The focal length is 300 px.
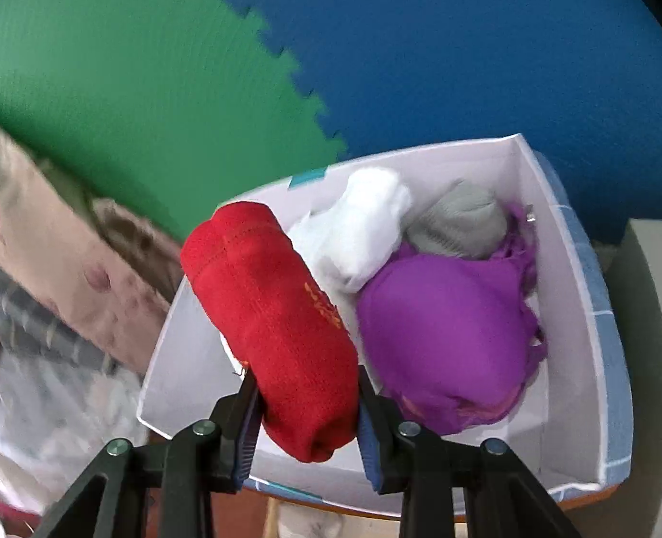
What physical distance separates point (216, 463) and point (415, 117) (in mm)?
398

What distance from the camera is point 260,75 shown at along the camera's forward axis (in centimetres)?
32.1

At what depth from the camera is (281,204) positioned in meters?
0.255

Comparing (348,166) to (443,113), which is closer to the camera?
(348,166)

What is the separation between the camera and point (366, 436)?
8.0cm

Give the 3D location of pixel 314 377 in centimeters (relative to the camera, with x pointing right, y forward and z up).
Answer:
(-0.5, 9.0, -3.5)

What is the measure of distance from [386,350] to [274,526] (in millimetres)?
364

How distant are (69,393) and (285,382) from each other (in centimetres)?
118.2

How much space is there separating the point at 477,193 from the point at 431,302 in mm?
91

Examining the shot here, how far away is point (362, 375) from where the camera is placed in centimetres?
10.3

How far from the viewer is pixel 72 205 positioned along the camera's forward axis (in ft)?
1.563

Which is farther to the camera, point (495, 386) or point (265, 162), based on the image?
point (265, 162)

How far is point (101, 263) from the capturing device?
1.694 feet

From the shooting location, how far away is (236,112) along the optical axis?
37.7cm

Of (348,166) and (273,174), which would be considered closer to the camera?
(348,166)

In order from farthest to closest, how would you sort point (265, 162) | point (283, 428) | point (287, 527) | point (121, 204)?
point (121, 204) → point (265, 162) → point (287, 527) → point (283, 428)

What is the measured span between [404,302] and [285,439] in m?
0.106

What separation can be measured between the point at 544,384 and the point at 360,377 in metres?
0.160

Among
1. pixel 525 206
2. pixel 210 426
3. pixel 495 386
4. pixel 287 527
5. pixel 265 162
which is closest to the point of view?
pixel 210 426

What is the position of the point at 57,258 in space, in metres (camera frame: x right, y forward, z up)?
(-0.599, 0.443, 0.039)

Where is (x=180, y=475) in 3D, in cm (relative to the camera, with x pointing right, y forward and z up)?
(-3.3, 4.8, -4.6)

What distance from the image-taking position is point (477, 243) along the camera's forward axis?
0.638 ft

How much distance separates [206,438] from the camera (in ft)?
0.207
